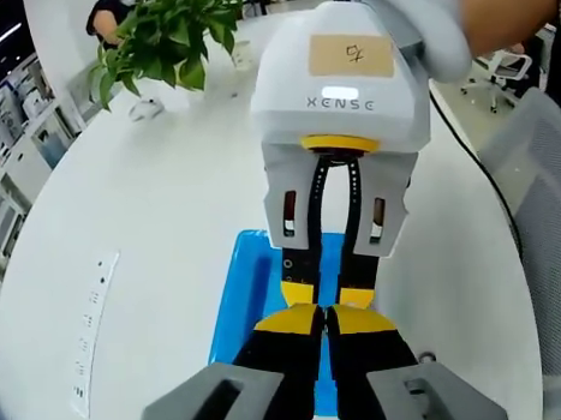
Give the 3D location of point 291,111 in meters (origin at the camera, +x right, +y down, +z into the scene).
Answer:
(0.003, -0.029, 0.071)

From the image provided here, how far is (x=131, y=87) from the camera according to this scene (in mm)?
468

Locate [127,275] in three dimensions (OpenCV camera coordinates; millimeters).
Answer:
(-229, 99, 318)

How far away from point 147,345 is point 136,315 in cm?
4.5

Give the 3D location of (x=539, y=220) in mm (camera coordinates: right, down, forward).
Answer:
(357, 25, 214)

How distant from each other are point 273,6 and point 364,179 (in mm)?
5835

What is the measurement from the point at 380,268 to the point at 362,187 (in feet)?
0.52

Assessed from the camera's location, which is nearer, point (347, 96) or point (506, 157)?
point (347, 96)

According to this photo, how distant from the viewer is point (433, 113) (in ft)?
1.31

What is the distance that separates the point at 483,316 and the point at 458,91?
7.436 feet

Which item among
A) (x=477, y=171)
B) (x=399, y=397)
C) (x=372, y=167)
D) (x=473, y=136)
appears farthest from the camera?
(x=473, y=136)

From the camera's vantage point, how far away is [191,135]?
49.5 centimetres

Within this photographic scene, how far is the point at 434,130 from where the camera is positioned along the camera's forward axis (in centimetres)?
37.1

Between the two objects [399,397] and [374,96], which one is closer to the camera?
[399,397]

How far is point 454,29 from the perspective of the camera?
0.05m

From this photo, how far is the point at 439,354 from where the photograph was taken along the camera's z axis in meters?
0.19

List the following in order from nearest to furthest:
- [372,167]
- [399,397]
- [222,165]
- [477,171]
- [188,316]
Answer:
[399,397]
[372,167]
[188,316]
[477,171]
[222,165]

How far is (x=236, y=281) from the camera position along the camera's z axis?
9.39 inches

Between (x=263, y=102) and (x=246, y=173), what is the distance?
321 millimetres

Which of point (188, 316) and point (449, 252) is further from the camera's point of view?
point (188, 316)

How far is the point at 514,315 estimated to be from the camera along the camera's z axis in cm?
17.4

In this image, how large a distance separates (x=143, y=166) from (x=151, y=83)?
0.744 feet

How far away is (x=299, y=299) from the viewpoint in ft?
0.51
